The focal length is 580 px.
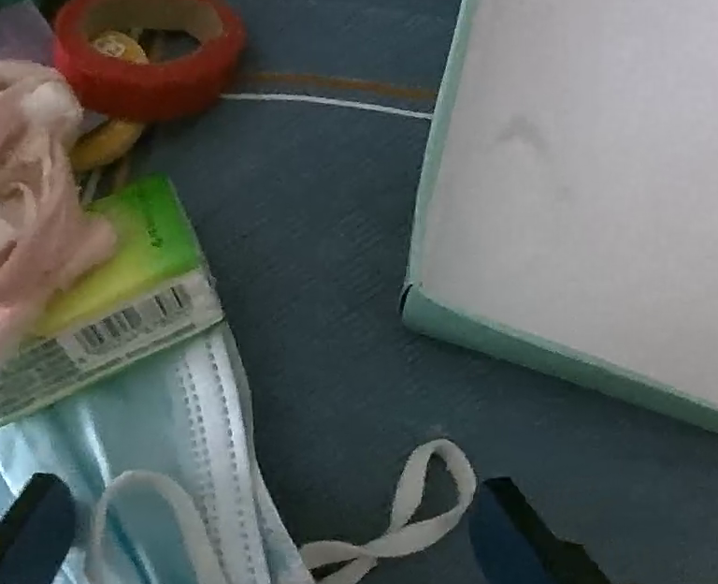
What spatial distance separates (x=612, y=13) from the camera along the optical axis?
0.605 feet

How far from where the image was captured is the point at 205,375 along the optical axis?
4.81 inches

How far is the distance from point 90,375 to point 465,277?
9.7 cm

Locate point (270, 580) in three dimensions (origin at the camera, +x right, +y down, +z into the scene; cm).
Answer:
(-1.7, 5.9, 10.6)

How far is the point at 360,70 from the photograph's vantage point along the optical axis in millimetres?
172

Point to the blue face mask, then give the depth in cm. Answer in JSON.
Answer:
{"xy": [181, 505], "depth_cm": 10.8}

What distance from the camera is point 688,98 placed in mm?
174

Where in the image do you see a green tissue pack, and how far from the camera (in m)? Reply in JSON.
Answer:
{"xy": [116, 309], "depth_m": 0.111}

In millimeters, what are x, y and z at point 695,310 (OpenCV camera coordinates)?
(102, 4, 152)

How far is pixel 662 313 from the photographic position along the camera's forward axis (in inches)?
5.97

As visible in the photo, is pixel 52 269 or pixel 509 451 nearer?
pixel 52 269

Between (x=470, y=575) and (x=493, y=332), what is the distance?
0.198 ft

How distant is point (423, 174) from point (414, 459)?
6.8 centimetres

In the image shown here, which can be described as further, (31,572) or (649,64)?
(649,64)

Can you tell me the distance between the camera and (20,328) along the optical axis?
102 millimetres

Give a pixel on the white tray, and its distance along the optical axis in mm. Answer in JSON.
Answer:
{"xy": [705, 187], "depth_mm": 164}

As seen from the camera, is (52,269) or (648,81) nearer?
(52,269)

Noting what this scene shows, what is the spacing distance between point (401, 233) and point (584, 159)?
0.06 meters

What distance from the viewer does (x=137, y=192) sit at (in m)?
0.12

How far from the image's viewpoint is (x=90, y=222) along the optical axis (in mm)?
111
